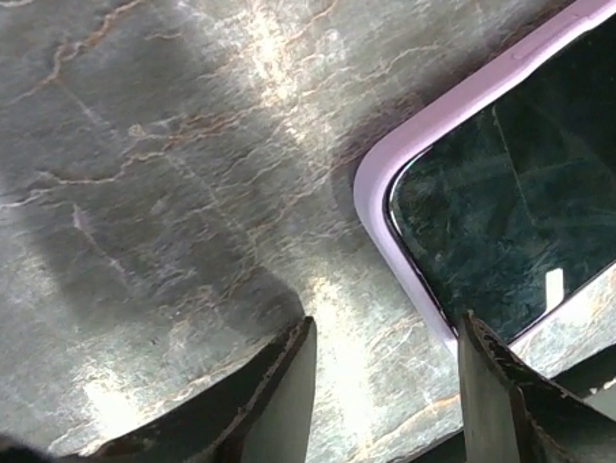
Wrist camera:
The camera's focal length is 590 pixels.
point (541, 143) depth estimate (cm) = 13.8
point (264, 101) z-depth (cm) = 12.1
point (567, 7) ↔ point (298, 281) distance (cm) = 9.1
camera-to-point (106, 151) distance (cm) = 11.5
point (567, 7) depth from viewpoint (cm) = 13.3
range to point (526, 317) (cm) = 16.4
